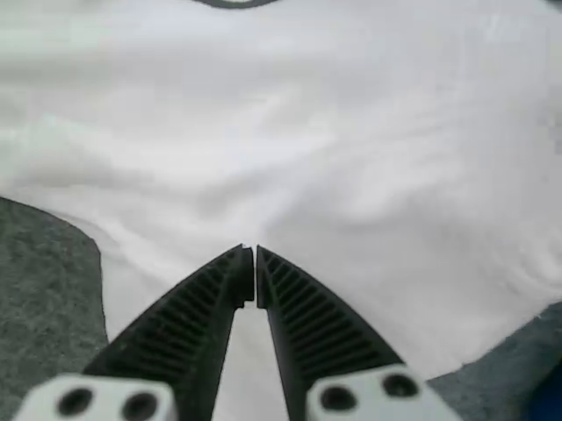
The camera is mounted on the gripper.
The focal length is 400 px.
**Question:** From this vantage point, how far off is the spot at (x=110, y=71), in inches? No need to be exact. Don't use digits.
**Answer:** five inches

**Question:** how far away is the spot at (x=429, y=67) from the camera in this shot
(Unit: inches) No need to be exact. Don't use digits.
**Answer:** five inches

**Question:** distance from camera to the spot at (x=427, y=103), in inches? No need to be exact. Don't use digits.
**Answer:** five inches

